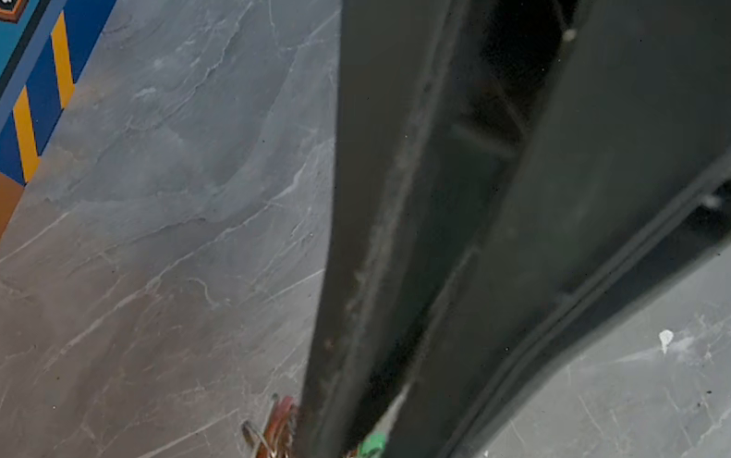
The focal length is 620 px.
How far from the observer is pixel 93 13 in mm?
643

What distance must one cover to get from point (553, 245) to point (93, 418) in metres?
0.508

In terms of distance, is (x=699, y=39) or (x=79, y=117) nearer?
(x=699, y=39)

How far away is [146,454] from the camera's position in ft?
1.526

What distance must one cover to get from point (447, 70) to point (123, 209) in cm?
53.8

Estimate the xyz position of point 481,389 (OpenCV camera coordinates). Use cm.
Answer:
(1.4, 1.9, 7.8)

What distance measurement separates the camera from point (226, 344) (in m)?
0.482

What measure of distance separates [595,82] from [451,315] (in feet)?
0.096

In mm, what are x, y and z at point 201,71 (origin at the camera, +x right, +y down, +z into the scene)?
(-162, -141, 592)

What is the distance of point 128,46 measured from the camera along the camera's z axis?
0.634m

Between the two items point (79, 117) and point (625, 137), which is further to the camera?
point (79, 117)

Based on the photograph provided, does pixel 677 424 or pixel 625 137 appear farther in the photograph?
pixel 677 424

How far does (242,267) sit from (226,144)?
11.5 cm

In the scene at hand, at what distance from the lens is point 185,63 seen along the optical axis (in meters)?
0.603

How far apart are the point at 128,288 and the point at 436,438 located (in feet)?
1.629

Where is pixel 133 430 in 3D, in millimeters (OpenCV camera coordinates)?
(-189, 152, 476)

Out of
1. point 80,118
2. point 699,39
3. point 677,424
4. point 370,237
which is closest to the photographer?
point 699,39

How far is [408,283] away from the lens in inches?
3.44

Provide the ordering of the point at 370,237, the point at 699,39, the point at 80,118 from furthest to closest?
the point at 80,118 → the point at 370,237 → the point at 699,39

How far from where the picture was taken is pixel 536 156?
0.070 m

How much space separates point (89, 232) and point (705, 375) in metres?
0.497

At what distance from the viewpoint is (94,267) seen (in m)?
0.544

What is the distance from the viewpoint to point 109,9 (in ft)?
2.172
